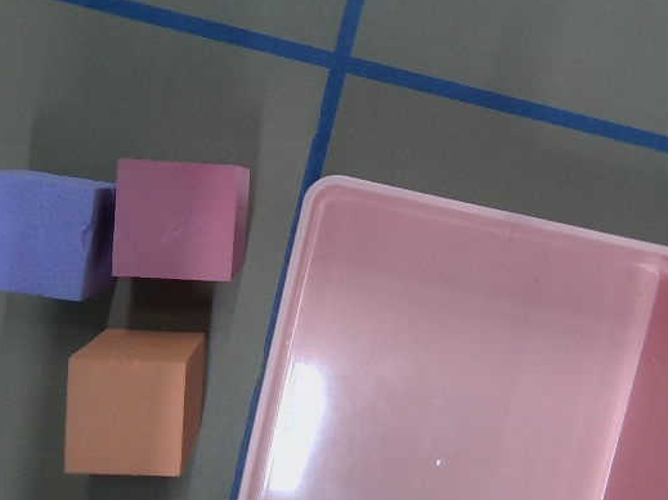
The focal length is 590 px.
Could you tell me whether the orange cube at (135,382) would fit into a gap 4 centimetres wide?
No.

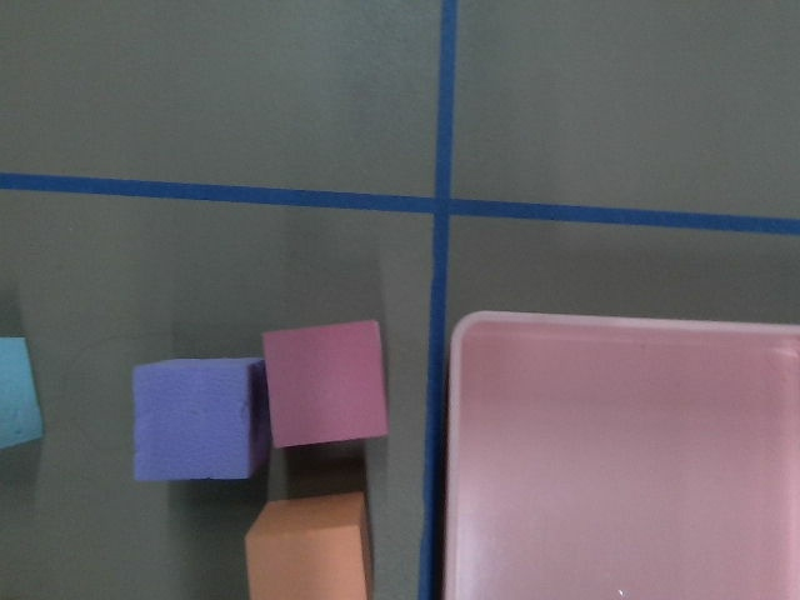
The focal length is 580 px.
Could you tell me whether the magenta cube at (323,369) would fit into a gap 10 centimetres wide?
Yes.

